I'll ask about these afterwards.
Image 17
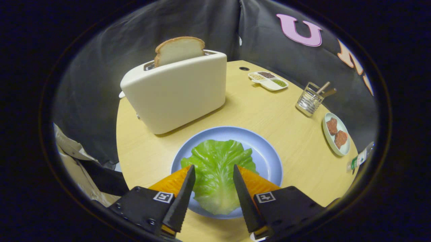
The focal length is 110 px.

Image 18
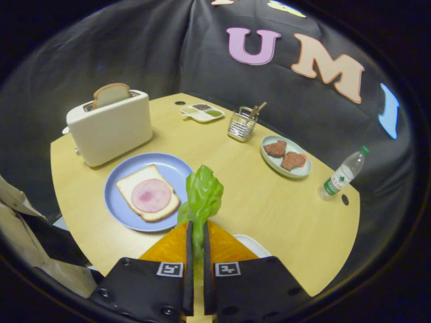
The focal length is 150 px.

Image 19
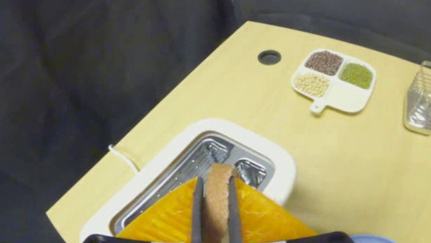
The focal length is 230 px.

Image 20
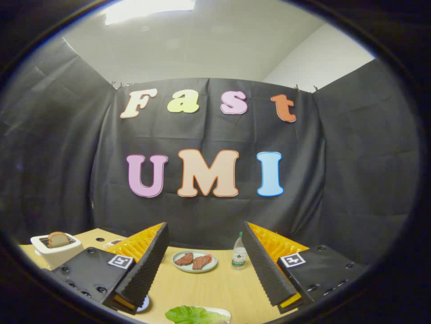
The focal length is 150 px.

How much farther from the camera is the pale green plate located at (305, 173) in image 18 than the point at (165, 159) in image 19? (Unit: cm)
23 centimeters.
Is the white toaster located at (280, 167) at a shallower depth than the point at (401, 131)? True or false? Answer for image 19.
True.
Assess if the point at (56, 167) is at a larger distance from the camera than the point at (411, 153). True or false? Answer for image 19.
True.
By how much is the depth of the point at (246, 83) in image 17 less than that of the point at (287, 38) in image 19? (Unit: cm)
14 centimeters.
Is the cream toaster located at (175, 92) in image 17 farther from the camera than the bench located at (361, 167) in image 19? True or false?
False.
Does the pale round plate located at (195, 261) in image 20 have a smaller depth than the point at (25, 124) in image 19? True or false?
False.
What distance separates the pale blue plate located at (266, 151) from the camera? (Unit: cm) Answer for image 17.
20 centimeters.
